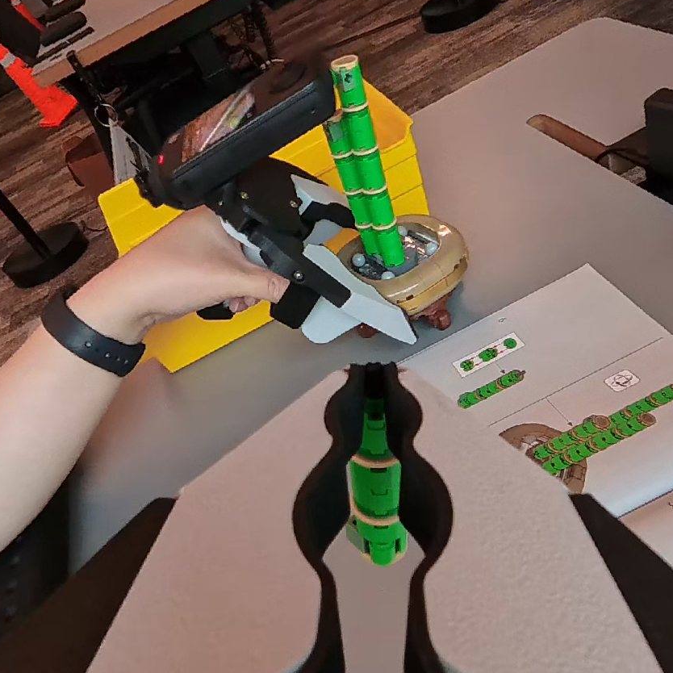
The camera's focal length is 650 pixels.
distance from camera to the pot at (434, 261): 46.4 centimetres.
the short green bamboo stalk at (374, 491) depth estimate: 15.6 centimetres.
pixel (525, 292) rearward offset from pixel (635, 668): 41.2 centimetres.
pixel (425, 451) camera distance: 10.2 centimetres.
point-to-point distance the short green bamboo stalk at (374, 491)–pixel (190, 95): 205.5 centimetres.
